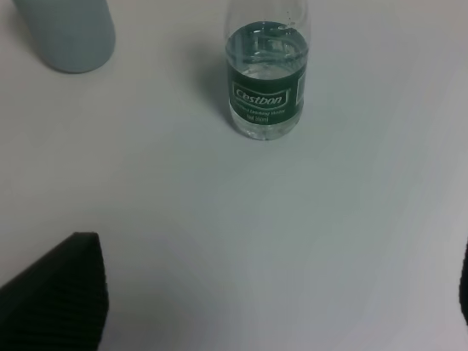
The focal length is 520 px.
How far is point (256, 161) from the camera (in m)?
0.41
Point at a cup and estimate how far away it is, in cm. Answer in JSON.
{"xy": [60, 16], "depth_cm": 39.8}
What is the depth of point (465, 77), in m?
0.48
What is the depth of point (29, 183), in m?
0.39
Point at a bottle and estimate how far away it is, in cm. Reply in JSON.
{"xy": [266, 71], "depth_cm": 35.2}
